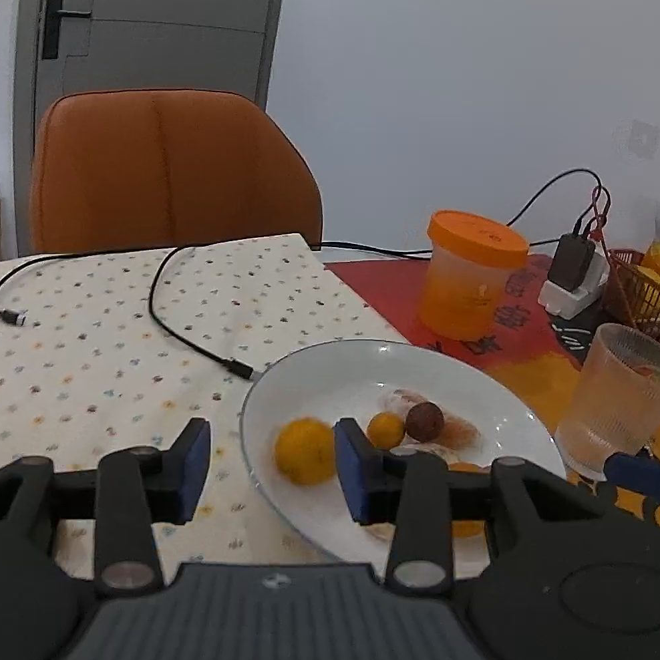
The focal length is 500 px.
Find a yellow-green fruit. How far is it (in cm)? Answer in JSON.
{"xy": [304, 451], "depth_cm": 26.0}
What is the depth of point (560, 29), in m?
0.669
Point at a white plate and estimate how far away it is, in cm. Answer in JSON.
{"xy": [330, 383], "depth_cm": 33.1}
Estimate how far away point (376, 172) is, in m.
1.212
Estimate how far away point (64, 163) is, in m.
0.509
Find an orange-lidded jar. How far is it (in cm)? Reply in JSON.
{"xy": [478, 253], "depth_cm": 40.5}
